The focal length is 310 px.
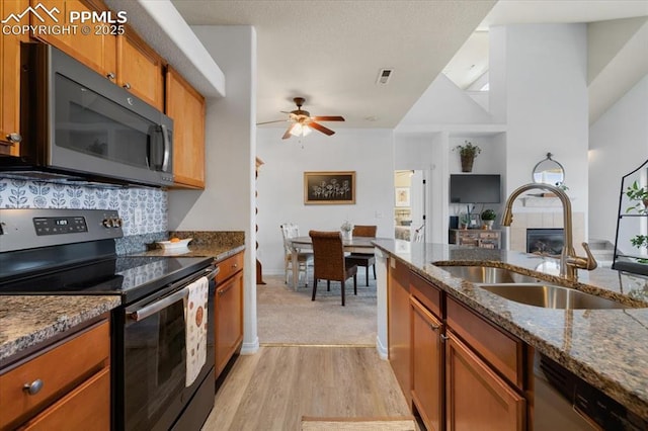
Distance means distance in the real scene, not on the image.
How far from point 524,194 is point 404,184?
12.0ft

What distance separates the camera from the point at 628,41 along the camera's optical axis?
4.95 m

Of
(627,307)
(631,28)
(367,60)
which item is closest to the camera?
(627,307)

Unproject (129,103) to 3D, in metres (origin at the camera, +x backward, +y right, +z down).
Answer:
(-1.48, -0.94, -0.54)

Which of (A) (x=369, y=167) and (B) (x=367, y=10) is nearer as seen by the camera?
(B) (x=367, y=10)

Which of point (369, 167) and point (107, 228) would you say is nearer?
point (107, 228)

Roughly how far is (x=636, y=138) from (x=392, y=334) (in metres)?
6.61

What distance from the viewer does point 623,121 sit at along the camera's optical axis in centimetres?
580

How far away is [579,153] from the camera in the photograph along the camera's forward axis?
567 cm

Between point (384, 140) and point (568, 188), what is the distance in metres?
3.53

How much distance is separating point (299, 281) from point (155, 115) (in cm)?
361

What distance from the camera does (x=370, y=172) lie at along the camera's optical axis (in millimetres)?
5688

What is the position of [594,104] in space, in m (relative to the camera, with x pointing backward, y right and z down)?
(-6.00, 5.32, -2.18)

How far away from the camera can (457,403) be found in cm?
113

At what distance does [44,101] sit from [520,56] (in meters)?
7.17

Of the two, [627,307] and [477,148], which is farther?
[477,148]

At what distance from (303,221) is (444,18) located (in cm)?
399

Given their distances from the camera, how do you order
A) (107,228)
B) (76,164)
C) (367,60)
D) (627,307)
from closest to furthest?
(627,307)
(76,164)
(107,228)
(367,60)

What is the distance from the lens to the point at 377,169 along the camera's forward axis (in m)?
5.68

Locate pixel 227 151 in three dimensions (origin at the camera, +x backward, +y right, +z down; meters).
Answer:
(-2.48, -0.78, -0.52)

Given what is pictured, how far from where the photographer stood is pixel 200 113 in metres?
2.41

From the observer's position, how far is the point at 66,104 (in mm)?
1106

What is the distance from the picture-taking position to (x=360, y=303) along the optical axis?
12.6ft
